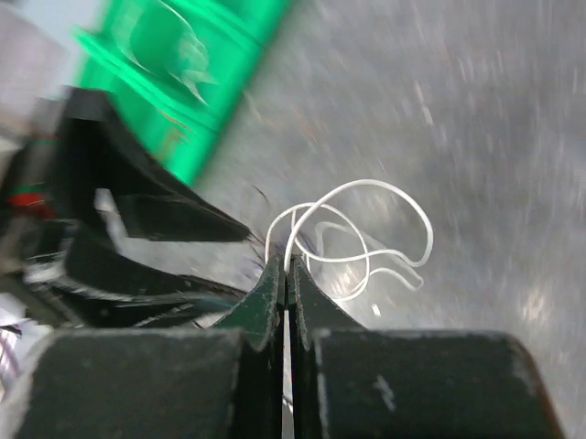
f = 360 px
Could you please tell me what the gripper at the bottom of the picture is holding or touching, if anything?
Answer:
The gripper appears to be pinching a thin, white, string-like strand between its dark fingers.
How much distance separates the camera from the point at column 41, row 254?
Answer:
approx. 0.12 m
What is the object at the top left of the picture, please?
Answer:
It is a bright green plastic tray or bin with raised sides.
Which is nearer to the camera, would you say: the point at column 194, row 249 or the point at column 515, row 92?
Answer:
the point at column 515, row 92
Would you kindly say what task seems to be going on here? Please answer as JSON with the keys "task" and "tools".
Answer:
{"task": "handling a thin white looped strand, such as a string or cable", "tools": "black grippers"}
Please estimate how far the point at column 406, row 152 lies from the green tray at column 207, row 101.
Answer:
approx. 0.25 m
closer one? the green tray at column 207, row 101 / the point at column 272, row 283
Answer:
the point at column 272, row 283
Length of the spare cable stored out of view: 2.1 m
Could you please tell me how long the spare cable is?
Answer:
The spare cable is 2.1 m long.
